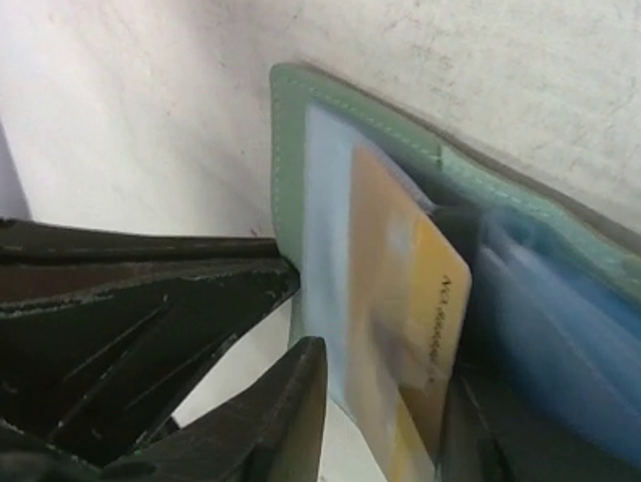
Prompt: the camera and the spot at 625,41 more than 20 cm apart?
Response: No.

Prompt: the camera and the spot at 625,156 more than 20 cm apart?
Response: No.

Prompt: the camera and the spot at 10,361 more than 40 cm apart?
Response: No.

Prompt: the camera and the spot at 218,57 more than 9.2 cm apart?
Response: Yes.

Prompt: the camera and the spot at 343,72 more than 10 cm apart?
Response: Yes.

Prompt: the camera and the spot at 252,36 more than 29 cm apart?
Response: No.

